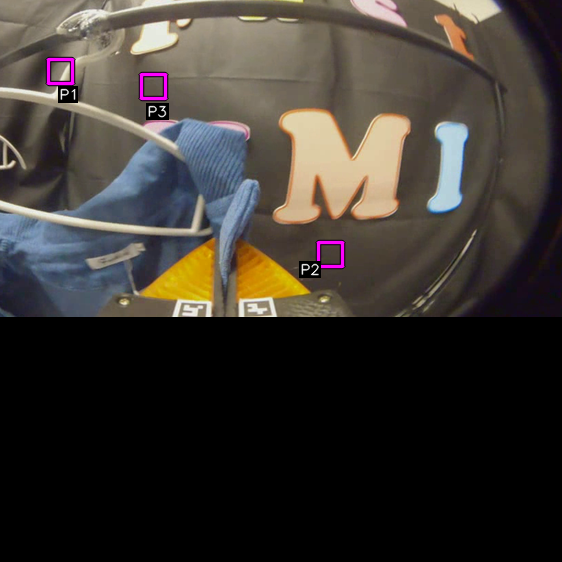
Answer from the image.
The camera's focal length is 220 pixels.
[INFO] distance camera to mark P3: 512 millimeters
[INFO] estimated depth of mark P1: 386 millimeters
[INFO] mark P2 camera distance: 527 millimeters
